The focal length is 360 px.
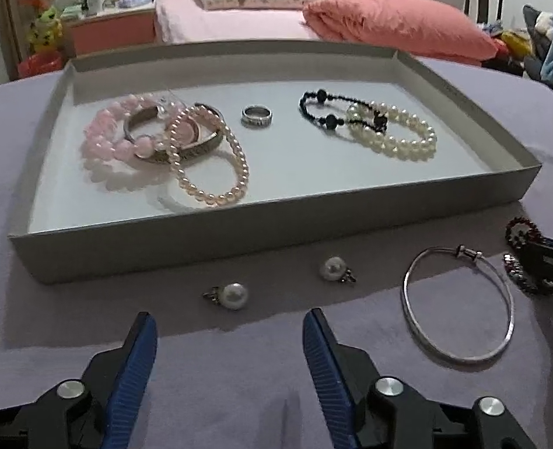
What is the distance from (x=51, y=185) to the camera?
177 mm

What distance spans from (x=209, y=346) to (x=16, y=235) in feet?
0.294

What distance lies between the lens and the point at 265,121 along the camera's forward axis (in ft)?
0.799

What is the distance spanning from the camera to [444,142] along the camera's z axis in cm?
26.6

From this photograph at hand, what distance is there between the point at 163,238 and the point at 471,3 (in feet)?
9.335

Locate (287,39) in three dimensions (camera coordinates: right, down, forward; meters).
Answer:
(0.014, -0.168, 0.299)

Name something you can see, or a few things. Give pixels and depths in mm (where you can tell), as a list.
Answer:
- grey tray (289, 223): 157 mm
- ring (258, 115)
- silver bangle (458, 309)
- bed (289, 13): 1528 mm

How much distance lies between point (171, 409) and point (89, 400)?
0.180 feet

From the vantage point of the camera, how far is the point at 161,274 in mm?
153

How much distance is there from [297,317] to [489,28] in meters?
2.682

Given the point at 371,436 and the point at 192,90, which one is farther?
the point at 192,90

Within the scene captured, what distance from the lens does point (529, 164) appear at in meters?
0.217

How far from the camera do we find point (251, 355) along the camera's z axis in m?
0.134

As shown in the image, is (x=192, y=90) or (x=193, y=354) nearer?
(x=193, y=354)

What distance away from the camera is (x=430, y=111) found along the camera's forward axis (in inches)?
11.95

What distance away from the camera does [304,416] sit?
119 mm

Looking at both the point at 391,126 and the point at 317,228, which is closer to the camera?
the point at 317,228

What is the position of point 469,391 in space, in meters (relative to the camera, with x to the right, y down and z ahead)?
(0.088, 0.072, 0.131)
